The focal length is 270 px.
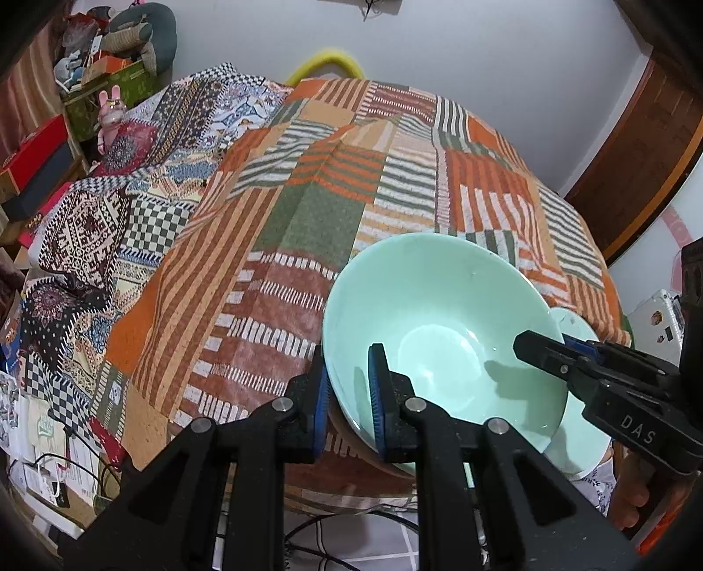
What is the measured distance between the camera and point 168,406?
17.3 cm

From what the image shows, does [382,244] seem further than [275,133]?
No

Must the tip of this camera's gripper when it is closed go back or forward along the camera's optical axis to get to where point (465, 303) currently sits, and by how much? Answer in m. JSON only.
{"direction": "forward", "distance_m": 0.036}

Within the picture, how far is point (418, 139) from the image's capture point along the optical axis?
48.0 centimetres

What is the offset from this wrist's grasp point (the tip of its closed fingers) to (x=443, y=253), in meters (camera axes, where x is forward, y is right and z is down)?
(0.031, 0.057, -0.054)

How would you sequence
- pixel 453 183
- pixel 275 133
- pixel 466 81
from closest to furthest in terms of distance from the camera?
pixel 453 183 → pixel 275 133 → pixel 466 81

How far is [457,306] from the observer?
16.7 cm

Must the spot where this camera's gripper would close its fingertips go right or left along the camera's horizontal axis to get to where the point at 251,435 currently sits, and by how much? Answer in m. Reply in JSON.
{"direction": "left", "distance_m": 0.028}

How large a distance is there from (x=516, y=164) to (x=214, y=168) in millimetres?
767

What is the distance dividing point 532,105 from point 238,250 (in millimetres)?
1994

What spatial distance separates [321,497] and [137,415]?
19.4 cm

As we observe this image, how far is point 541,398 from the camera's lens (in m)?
0.120

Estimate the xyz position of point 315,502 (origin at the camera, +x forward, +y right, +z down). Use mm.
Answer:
(142, -26, 154)

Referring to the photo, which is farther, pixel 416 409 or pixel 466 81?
pixel 466 81

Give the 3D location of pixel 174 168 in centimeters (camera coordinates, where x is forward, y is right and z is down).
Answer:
(45.3, -38.6, -24.9)

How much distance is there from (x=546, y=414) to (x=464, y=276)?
103 mm

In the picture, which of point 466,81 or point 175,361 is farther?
point 466,81

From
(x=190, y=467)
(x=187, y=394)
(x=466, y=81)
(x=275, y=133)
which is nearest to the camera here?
(x=190, y=467)

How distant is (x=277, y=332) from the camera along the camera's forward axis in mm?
203

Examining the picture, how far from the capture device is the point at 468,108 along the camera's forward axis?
51.14 inches

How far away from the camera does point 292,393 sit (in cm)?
8.6

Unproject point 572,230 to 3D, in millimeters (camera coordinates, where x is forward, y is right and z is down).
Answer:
(374, 412, -100)

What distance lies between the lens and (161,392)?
18.0 cm

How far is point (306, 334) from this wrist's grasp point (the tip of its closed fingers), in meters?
0.086

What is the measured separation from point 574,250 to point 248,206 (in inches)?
19.87

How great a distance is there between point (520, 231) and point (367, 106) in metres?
0.521

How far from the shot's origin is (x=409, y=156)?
14.71 inches
